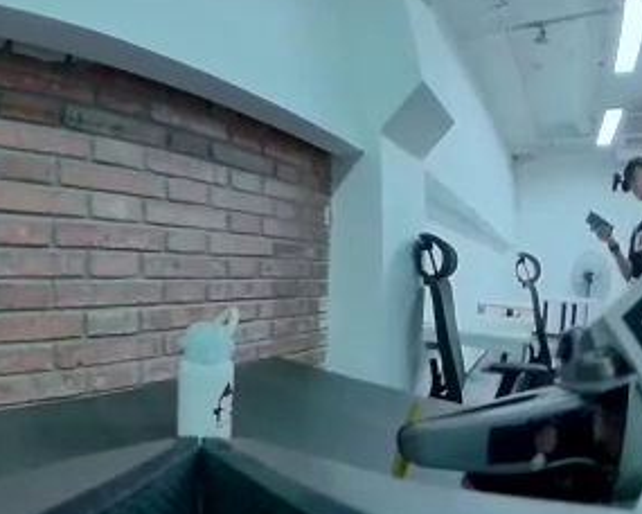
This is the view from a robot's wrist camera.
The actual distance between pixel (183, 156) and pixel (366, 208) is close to 630 millimetres.
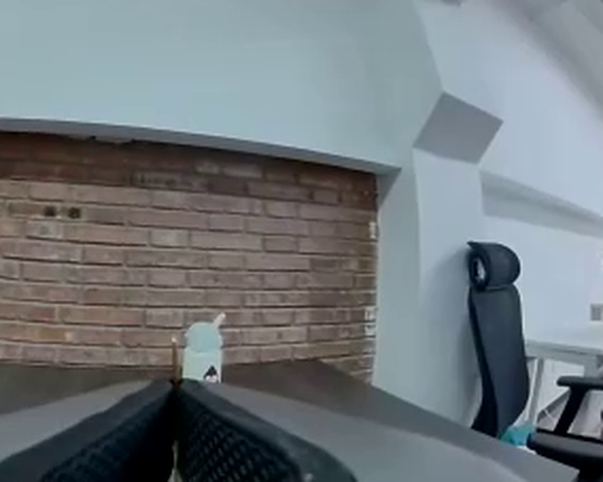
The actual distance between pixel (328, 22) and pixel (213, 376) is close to 1210 millimetres.
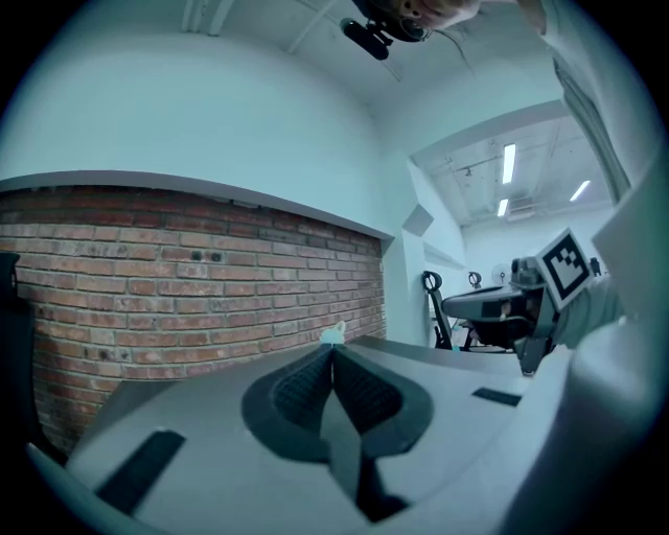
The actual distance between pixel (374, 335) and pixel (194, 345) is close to 985 millimetres.
